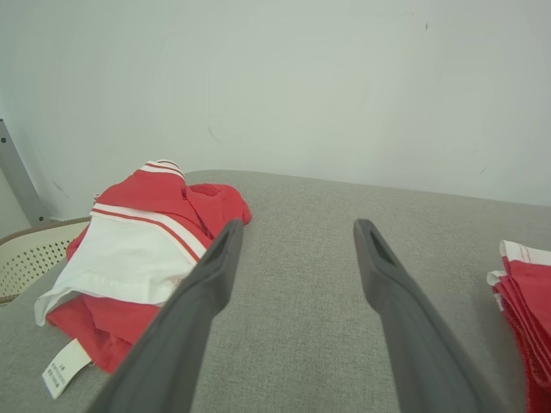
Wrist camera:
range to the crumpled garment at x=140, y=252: 240 millimeters
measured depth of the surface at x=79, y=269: 227 millimeters
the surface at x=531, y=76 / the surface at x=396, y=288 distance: 589 millimeters
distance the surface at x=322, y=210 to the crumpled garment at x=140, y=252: 208 millimeters
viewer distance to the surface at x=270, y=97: 536 millimeters
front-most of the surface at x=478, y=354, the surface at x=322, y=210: The surface at x=478, y=354
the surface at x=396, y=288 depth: 71 millimeters
